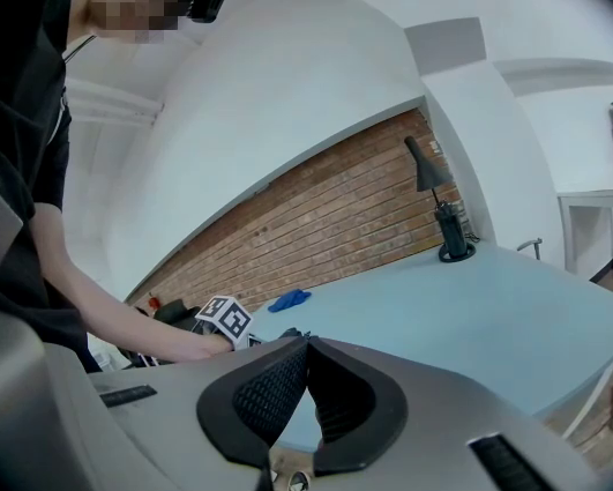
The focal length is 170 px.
Of the two, the spot at pixel x=261, y=101 and the spot at pixel x=237, y=346, the farther is the spot at pixel x=261, y=101.
The distance from the camera to the spot at pixel x=204, y=131 is 38.2 in.
The spot at pixel x=286, y=362 appears at a camera distance of 3.2 in.
